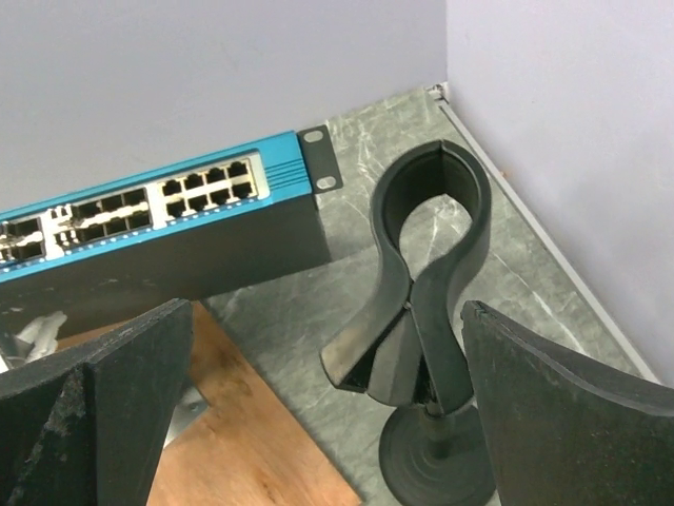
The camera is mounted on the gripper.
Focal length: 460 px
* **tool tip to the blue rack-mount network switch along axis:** 110 mm
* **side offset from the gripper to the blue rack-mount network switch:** Left by 81 mm
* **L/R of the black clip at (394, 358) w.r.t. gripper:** Right
